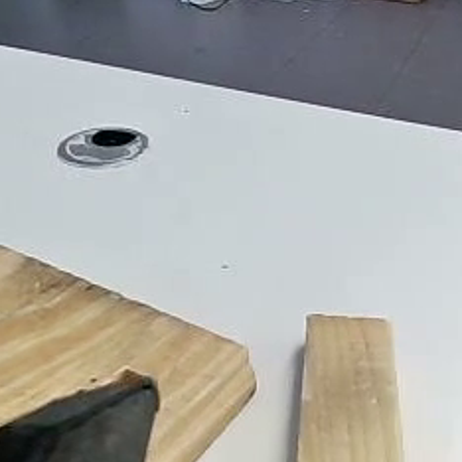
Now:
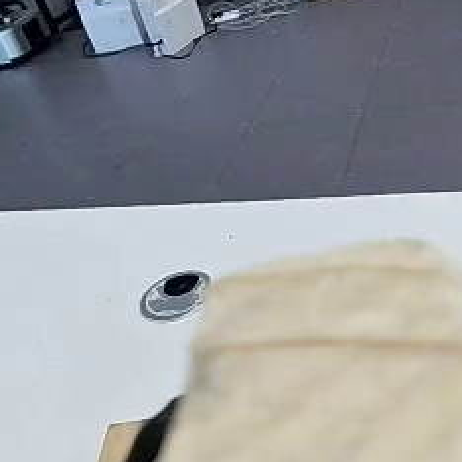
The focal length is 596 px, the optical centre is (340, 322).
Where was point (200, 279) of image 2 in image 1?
[136, 138]
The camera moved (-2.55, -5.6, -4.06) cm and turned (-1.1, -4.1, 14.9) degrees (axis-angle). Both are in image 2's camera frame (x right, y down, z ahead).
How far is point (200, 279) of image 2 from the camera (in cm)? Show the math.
In image 1: (136, 138)
Lens distortion: small
Corrected for the turn = (136, 138) rotated by (1.1, 4.1, -14.9) degrees = (140, 182)
Shift in y = 182 - 279 = -97 px
Pixels from centre = 182 - 322 = -140 px
Depth = (focal length × move down - pixels from centre × move ahead) / shift = (596 × (-5.6) - (-140) × (-4.06)) / (-97) = (-3337.6 - 568.4) / (-97) = -3906 / (-97) = 40.3 cm
